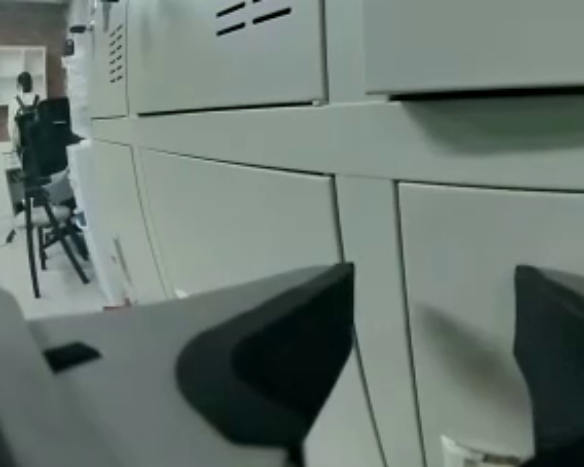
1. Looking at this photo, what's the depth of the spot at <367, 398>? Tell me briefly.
I'd estimate 188 millimetres.
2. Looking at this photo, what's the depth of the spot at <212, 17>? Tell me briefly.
I'd estimate 166 millimetres.
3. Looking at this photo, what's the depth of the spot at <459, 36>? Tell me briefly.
I'd estimate 61 millimetres.
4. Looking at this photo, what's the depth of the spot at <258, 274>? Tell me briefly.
I'd estimate 213 millimetres.
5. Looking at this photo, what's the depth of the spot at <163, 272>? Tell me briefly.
I'd estimate 382 millimetres.
